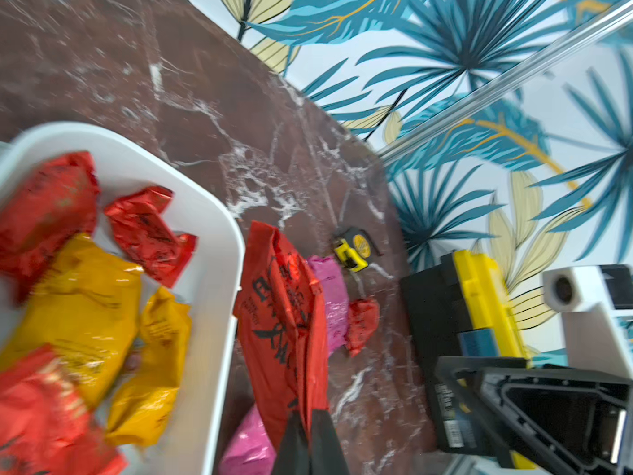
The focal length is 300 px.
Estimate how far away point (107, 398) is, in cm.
20.7
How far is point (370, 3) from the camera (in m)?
0.519
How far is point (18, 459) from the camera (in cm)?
15.3
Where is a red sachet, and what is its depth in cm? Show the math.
Pixel: (163, 251)
Edge pixels: (131, 194), (177, 278)
Span in the image = √((177 - 131)² + (278 - 194)²) = 96 px
Actual span ≈ 7.8 cm
Depth = focal length · actual span / span in the image = 300 · 7.8 / 96 = 24.4 cm
